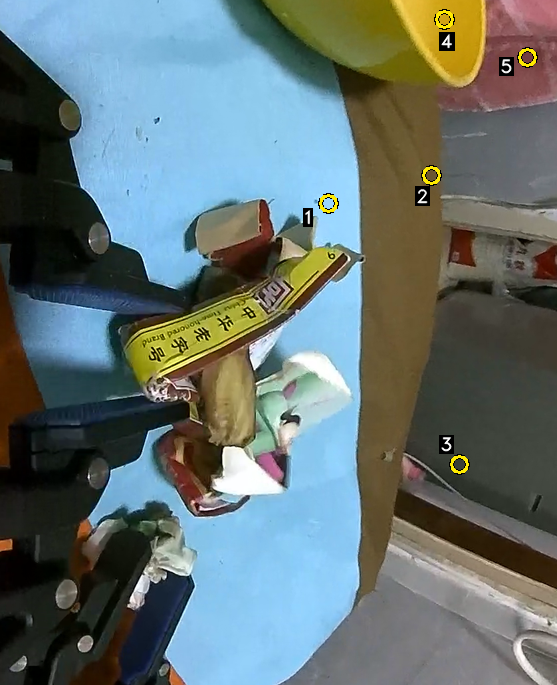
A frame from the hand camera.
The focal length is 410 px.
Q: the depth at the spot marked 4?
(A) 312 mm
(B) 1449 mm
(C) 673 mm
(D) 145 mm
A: D
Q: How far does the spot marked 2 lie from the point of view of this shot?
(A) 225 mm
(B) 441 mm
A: A
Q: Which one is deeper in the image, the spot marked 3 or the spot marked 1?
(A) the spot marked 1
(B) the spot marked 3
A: B
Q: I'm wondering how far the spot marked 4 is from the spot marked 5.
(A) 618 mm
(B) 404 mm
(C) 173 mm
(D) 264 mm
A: D
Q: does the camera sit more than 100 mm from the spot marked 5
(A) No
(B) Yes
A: B
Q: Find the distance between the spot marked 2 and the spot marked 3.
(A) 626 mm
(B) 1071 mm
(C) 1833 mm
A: B
